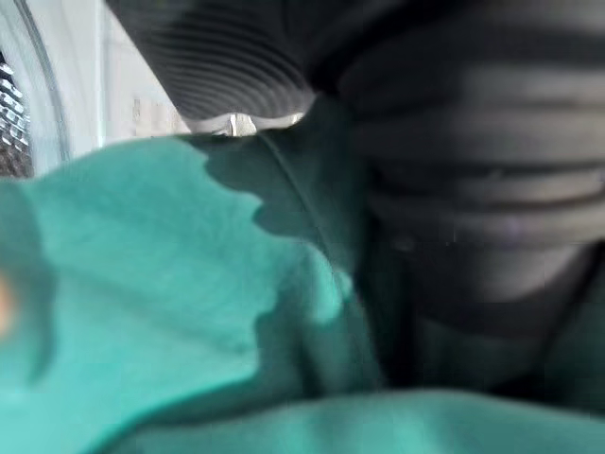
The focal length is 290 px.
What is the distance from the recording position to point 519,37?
0.05 m

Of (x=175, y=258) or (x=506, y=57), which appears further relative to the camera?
(x=175, y=258)

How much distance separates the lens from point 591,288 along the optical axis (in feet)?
0.17

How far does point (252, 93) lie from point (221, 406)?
0.13m

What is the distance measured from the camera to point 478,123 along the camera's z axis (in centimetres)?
6.3

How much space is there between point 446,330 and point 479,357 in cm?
2.0

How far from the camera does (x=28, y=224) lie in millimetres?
65

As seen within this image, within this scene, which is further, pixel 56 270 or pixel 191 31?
pixel 191 31

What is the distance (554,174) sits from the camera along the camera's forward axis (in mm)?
57

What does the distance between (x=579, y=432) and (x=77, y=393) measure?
0.335ft

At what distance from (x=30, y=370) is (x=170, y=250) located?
0.04 meters

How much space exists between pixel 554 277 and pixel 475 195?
0.076 feet

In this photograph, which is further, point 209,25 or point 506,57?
point 209,25

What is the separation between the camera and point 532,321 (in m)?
0.06

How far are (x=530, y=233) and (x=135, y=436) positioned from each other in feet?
0.30

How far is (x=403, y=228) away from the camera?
0.07m

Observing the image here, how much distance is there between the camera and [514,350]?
71 mm

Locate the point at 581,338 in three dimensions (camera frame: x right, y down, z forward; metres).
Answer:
(0.061, 0.021, 0.066)

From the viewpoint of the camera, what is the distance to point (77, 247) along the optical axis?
71mm

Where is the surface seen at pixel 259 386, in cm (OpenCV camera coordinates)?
(-1.2, 3.2, 6.8)

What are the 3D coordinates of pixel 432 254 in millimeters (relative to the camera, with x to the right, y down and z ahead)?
(26, 2, 63)
